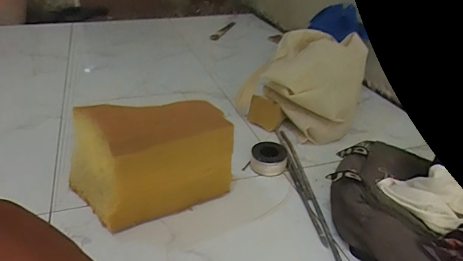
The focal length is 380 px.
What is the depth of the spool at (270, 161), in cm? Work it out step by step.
Edges: (250, 158), (287, 158)
Real span ~ 8.6 cm
Span in the image = 287 - 250 = 37 px
Distance = focal length * real span / span in the image = 380 * 8.6 / 37 = 88.3 cm
